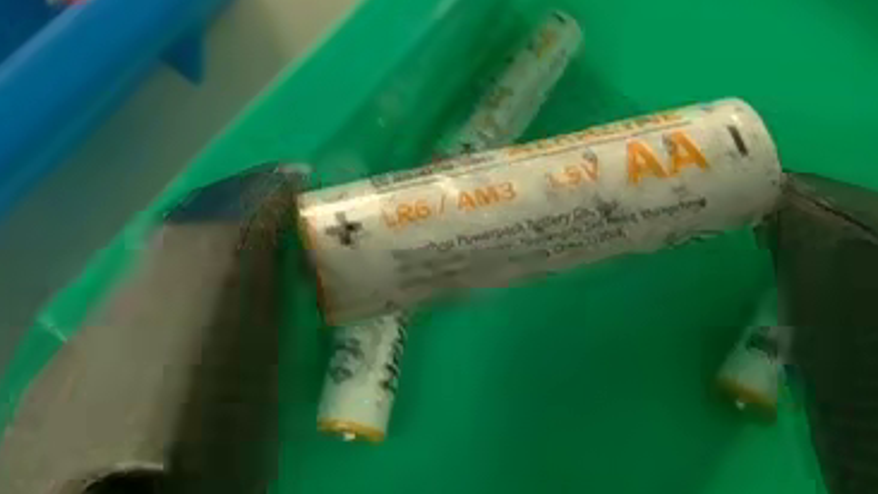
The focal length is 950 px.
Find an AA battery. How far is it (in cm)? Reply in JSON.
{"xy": [538, 202], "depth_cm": 9.5}
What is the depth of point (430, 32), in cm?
14.7
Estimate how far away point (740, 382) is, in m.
0.19
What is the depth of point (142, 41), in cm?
14.6
